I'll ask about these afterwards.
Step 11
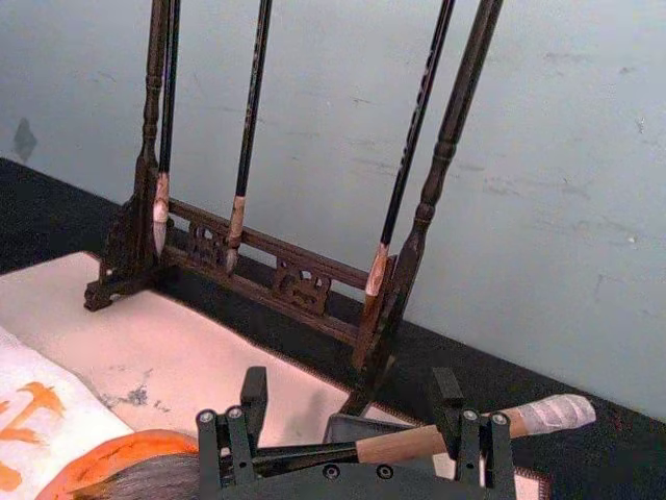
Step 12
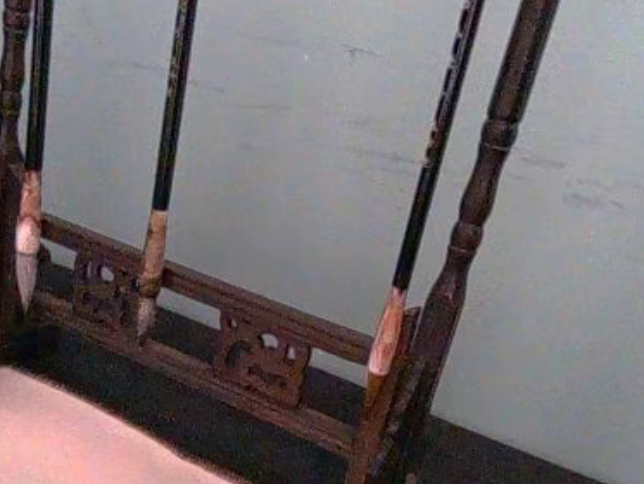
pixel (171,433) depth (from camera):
37.6 cm
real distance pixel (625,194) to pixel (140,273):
27.2 cm
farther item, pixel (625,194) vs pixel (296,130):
pixel (296,130)
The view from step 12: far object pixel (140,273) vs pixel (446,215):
pixel (446,215)
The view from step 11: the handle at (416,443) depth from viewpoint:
20.3 cm
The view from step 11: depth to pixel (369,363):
27.8 cm
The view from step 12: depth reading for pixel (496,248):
42.9 cm
